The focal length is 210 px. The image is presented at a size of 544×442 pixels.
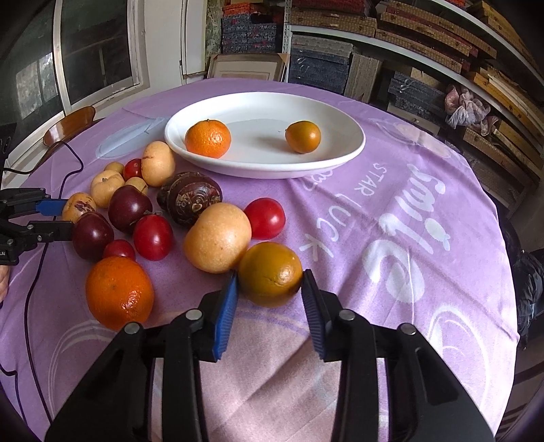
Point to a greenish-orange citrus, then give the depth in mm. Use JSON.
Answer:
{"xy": [270, 274], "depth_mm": 106}

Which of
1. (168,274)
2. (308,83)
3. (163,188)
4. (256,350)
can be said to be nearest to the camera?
(256,350)

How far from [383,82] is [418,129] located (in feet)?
2.965

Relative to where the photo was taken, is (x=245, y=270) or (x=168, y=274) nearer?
(x=245, y=270)

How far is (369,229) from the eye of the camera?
17.2 cm

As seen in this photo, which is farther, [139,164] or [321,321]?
[139,164]

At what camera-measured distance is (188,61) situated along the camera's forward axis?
114.7 centimetres

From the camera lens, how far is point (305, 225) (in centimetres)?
17.1

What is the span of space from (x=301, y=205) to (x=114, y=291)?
0.525 feet

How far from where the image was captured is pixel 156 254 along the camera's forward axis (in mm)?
130

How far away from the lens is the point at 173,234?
0.158m

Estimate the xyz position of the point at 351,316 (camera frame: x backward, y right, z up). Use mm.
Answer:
(-75, 34, -38)

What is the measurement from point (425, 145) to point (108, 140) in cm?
67.1

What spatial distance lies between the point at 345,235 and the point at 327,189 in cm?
5.9

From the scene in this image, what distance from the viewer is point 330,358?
0.065m

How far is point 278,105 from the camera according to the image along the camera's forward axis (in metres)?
0.326

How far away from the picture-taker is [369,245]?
16.0 centimetres

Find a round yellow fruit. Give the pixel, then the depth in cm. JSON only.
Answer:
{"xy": [217, 238], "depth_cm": 11.3}

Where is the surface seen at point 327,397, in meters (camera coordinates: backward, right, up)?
(-0.085, 0.033, -0.099)
